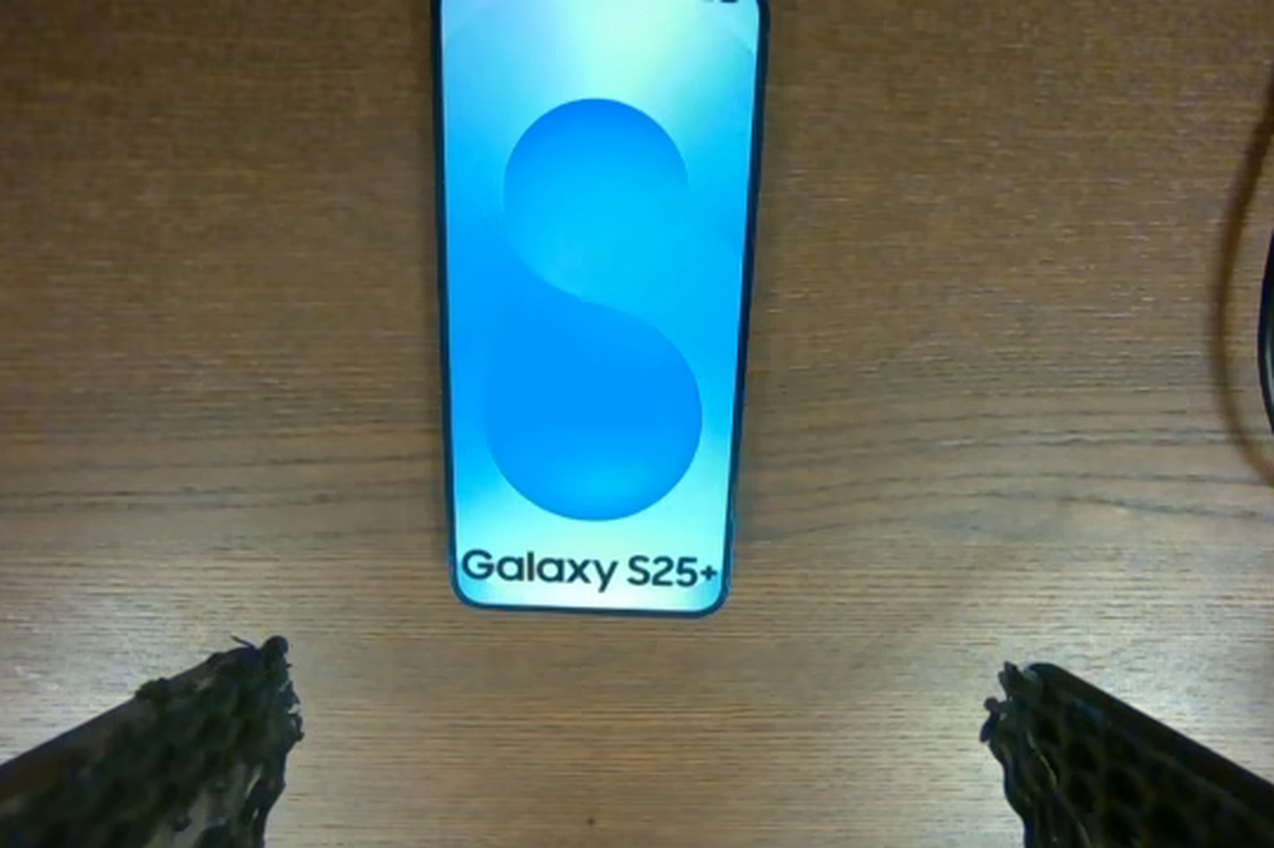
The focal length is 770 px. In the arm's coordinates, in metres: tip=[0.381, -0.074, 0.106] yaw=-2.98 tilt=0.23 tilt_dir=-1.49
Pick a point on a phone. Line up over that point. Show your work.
Phone: pixel (596, 90)
Spot straight below the gripper: (647, 461)
Gap right in the picture: about -0.013 m
Gap up in the picture: about 0.089 m
Picture right, in the arm's axes = (cos(yaw), sin(yaw)) = (cos(-2.98), sin(-2.98)) = (-0.987, -0.161)
Picture up, in the arm's axes = (-sin(yaw), cos(yaw)) = (0.161, -0.987)
Move = gap right * picture right + gap up * picture up = -0.013 * (-0.987, -0.161) + 0.089 * (0.161, -0.987) = (0.027, -0.086) m
New position = tip + move = (0.381, -0.074) + (0.027, -0.086) = (0.408, -0.160) m
Distance to move = sqrt(0.027^2 + (-0.086)^2) = 0.090 m
Lined up before moving (within 0.02 m)? 0.090 >= 0.02, so no
